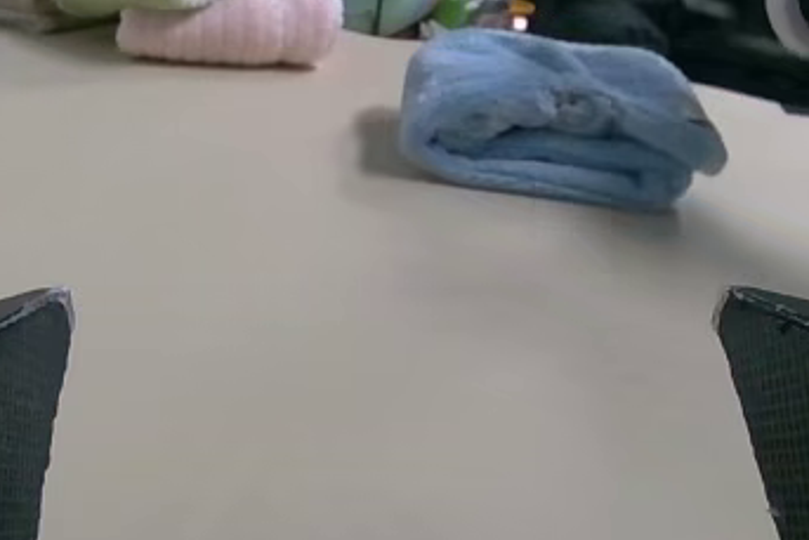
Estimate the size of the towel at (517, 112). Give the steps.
Real span ≈ 15.1 cm
Endpoints: (401, 95), (723, 142)
Apparent span = √((723 − 401)² + (142 − 95)²) = 325 px
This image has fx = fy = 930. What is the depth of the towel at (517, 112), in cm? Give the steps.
Depth = focal length × real span ÷ apparent span = 930 × 15.1 ÷ 325 = 43.2 cm
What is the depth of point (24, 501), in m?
0.088
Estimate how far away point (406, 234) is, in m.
0.372
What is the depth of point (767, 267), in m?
0.382
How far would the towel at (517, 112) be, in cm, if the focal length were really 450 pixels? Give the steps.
Depth = focal length × real span ÷ apparent span = 450 × 15.1 ÷ 325 = 20.9 cm
